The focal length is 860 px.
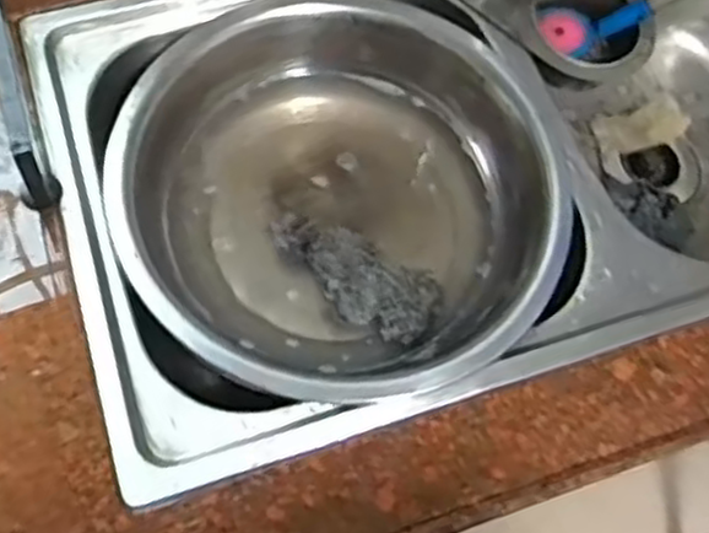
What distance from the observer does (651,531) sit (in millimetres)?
1351

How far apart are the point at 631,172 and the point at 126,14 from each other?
1.850 ft

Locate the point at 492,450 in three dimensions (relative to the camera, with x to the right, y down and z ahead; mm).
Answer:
(94, 125, 634)

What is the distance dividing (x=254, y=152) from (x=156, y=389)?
0.846 feet

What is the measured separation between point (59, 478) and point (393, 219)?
1.210 feet

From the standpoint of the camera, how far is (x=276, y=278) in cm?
76.0

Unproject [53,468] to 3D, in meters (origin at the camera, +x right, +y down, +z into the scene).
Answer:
(-0.205, 0.135, 0.590)

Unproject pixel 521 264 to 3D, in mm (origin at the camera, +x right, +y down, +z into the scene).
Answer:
(144, -5, 771)

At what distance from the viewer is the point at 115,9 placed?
74.4cm

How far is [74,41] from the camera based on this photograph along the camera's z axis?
728 millimetres

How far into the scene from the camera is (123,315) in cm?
65.1

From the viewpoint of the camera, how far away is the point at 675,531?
136.8cm

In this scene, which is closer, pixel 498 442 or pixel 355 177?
pixel 498 442

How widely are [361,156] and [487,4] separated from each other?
18.9cm

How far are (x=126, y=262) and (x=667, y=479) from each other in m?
1.011

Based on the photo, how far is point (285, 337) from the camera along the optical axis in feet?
2.447

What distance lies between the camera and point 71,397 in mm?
611

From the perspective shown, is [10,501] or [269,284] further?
[269,284]

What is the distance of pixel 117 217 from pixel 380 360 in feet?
0.825

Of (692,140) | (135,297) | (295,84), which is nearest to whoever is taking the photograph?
(135,297)

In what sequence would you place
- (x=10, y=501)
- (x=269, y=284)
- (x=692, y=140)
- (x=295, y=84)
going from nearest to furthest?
(x=10, y=501), (x=269, y=284), (x=295, y=84), (x=692, y=140)

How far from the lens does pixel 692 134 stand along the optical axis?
97.3cm

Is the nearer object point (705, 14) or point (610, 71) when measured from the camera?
point (610, 71)
